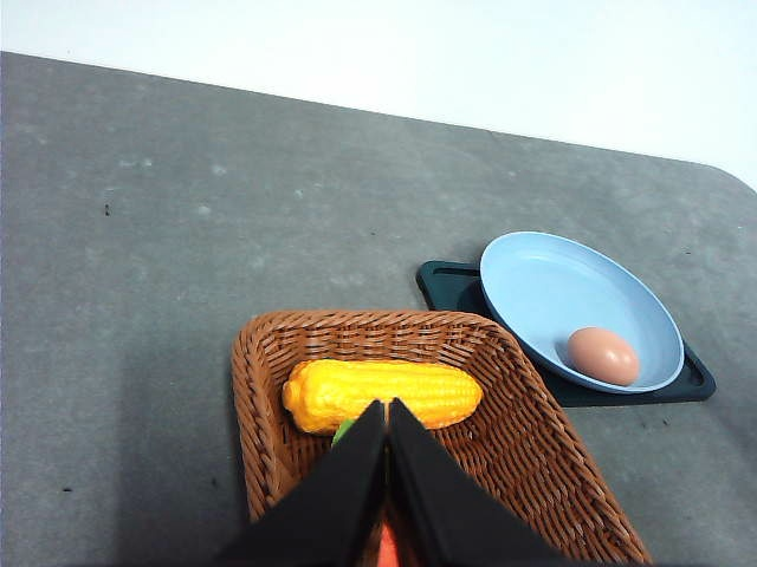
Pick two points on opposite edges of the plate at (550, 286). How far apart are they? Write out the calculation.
Real size: about 20.3 cm
Opposite edges: (484, 251), (675, 375)
Size in the image = sqrt((675 - 484)^2 + (375 - 251)^2) = 228 px
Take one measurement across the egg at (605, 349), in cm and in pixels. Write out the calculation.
Real size: about 4.4 cm
Opposite edges: (596, 378), (611, 332)
Size in the image = sqrt((611 - 596)^2 + (378 - 332)^2) = 48 px
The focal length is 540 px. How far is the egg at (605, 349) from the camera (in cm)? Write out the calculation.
Depth = focal length * real size / size in the image = 540 * 4.4 / 48 = 49.5 cm
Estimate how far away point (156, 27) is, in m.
0.635
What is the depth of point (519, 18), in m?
0.759
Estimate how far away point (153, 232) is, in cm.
45.7
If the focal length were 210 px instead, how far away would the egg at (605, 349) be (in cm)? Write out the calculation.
Depth = focal length * real size / size in the image = 210 * 4.4 / 48 = 19.3 cm
